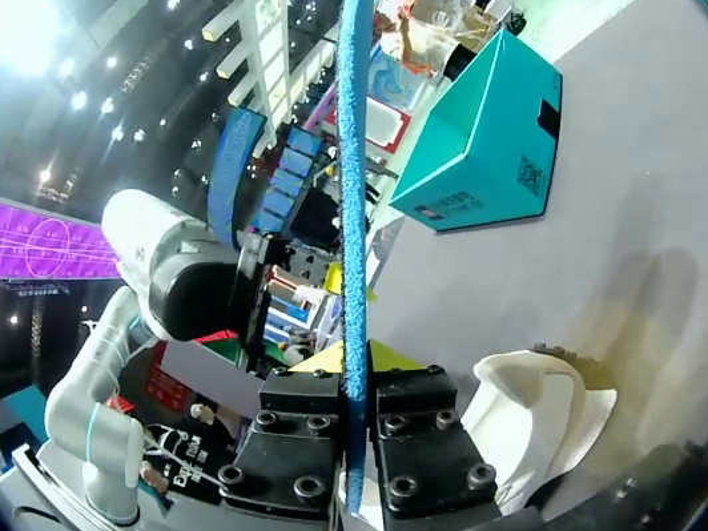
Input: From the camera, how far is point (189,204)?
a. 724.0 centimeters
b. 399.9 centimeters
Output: a
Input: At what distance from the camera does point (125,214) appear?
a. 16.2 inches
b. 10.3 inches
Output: b
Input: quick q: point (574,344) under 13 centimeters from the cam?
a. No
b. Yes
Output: a
